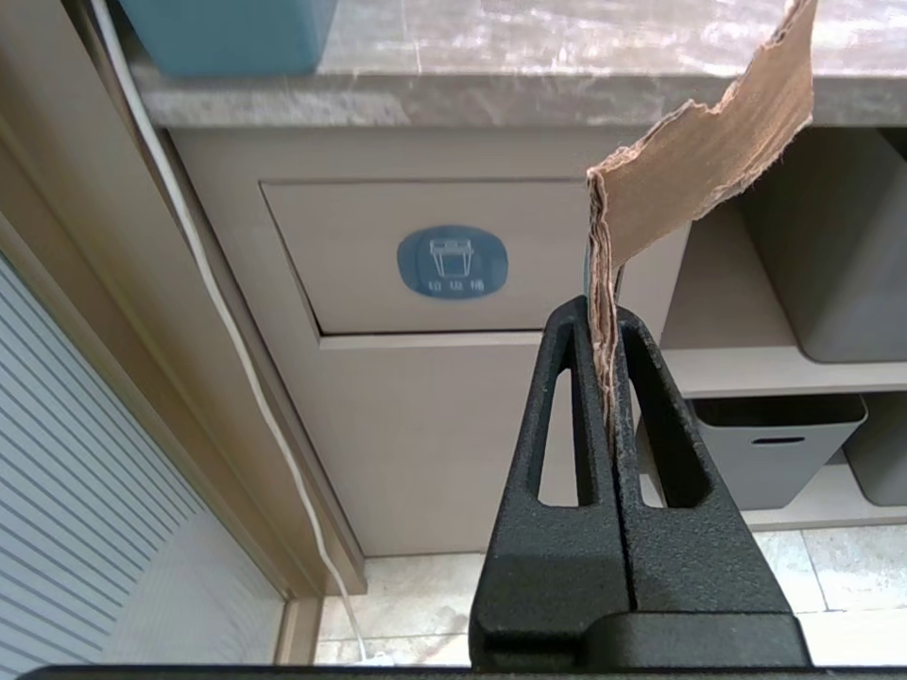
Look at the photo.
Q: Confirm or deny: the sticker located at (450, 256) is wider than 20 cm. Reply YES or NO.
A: NO
